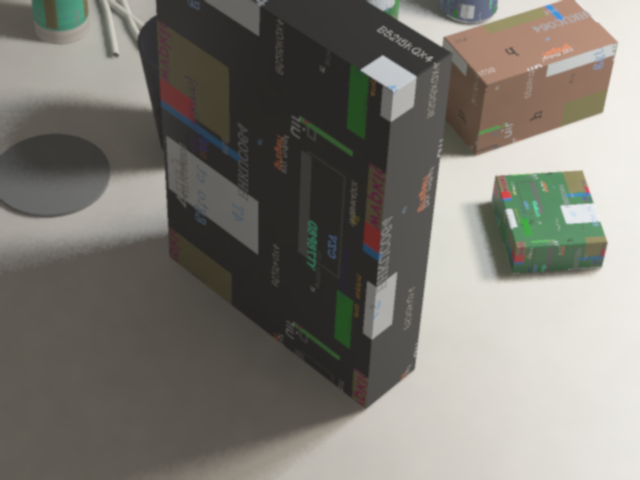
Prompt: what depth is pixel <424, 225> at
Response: 1008 mm.

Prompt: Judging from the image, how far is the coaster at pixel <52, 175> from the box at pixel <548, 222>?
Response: 394 mm.

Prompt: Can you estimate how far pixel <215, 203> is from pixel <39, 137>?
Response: 243 mm.

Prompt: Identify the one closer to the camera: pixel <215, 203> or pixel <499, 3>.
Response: Pixel <215, 203>.

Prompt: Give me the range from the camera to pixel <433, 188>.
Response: 990 mm.

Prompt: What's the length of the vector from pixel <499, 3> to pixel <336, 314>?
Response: 482 mm.

